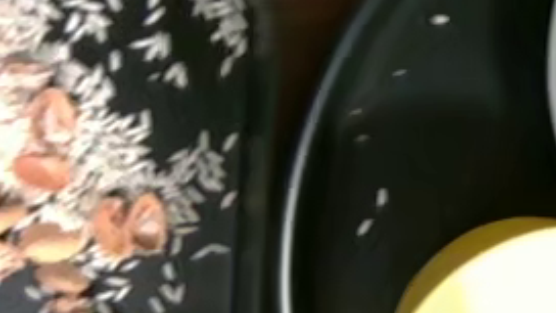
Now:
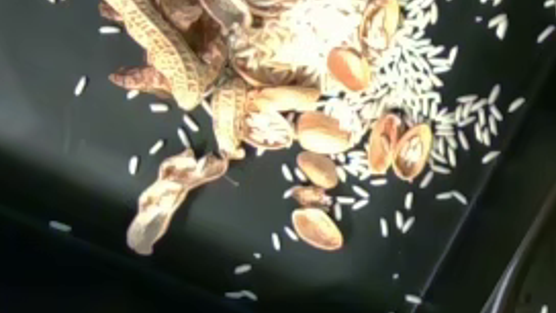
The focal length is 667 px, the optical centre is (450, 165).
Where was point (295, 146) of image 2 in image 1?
[28, 264]
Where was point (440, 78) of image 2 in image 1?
[145, 145]
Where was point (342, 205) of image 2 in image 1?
[105, 301]
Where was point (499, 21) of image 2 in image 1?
[177, 70]
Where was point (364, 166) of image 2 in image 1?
[107, 256]
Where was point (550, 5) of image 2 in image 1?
[217, 38]
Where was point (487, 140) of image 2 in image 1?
[218, 185]
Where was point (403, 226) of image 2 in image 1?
[175, 296]
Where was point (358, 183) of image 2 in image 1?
[111, 274]
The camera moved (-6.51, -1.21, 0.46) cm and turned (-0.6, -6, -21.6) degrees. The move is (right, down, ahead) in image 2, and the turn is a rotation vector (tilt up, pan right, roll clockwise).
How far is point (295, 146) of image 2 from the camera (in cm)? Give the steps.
Same point in image 1: (28, 264)
Lens distortion: small
Without the rotation = (28, 264) rotated by (0.6, 6, 21.6) degrees = (114, 111)
Disparity in x = 114 - 295 = -181 px
Pixels from centre = 114 - 450 = -336 px
Depth = (focal length * move right - pixels from centre * move ahead) / disparity = (667 * (-6.51) - (-336) * 0.46) / (-181) = (-4342.17 - (-154.56)) / (-181) = -4187.61 / (-181) = 23.1 cm
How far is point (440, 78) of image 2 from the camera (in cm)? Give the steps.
Same point in image 1: (145, 145)
Lens distortion: small
Without the rotation = (145, 145) rotated by (0.6, 6, 21.6) degrees = (253, 45)
Disparity in x = 253 - 440 = -187 px
Pixels from centre = 253 - 450 = -197 px
Depth = (focal length * move right - pixels from centre * move ahead) / disparity = (667 * (-6.51) - (-197) * 0.46) / (-187) = (-4342.17 - (-90.62)) / (-187) = -4251.55 / (-187) = 22.7 cm
